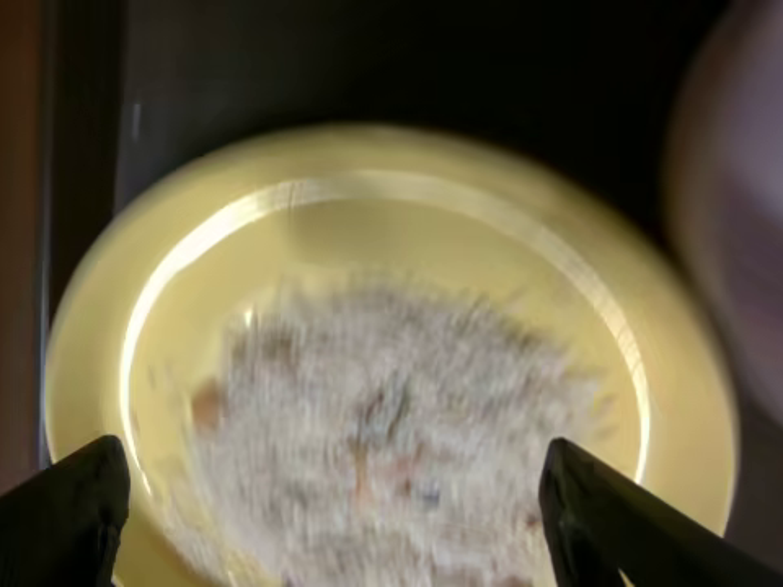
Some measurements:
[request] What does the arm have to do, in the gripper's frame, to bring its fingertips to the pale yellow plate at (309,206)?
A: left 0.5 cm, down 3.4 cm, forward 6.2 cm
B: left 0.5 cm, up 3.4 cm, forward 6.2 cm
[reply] B
